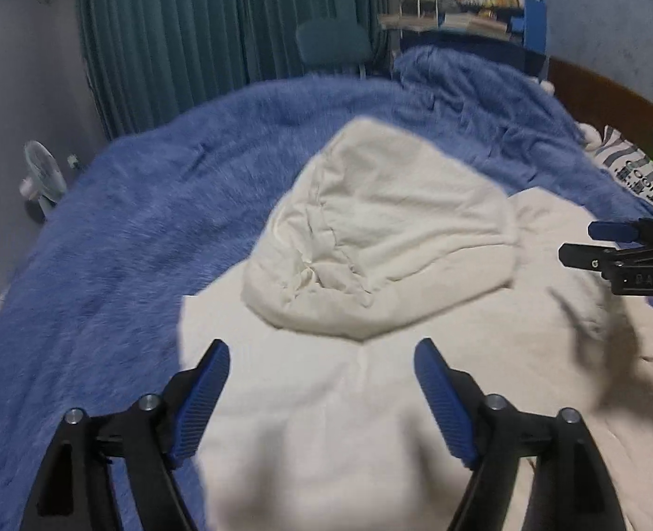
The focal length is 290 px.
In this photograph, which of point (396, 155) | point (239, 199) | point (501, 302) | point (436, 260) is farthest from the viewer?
point (239, 199)

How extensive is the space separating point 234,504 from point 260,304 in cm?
16.4

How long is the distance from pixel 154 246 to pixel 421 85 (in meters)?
0.789

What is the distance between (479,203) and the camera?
275 mm

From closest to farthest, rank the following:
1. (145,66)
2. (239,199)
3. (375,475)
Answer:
1. (375,475)
2. (239,199)
3. (145,66)

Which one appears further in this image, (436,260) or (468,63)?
(468,63)

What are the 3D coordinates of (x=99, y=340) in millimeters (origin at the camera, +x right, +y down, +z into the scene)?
(-255, 83, 243)

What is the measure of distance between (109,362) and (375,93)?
0.774m

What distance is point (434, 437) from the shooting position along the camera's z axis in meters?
0.148

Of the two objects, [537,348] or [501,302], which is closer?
[537,348]

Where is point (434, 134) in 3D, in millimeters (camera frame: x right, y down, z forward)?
(241, -293, 566)

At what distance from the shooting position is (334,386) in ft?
0.581

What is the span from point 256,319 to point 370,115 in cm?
55.6

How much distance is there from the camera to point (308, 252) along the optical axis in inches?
9.96

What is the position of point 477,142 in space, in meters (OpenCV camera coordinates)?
(0.354, -0.289, 0.569)

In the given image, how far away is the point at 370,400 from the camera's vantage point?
16.7 centimetres

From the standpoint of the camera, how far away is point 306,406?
0.168m

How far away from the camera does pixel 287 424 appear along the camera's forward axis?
16.6 centimetres

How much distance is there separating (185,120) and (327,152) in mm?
592

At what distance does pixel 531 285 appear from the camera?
0.727 ft

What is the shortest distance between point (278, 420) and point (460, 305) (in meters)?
0.154

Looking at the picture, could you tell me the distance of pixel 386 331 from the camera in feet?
0.667

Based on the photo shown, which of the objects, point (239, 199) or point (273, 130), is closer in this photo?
point (239, 199)
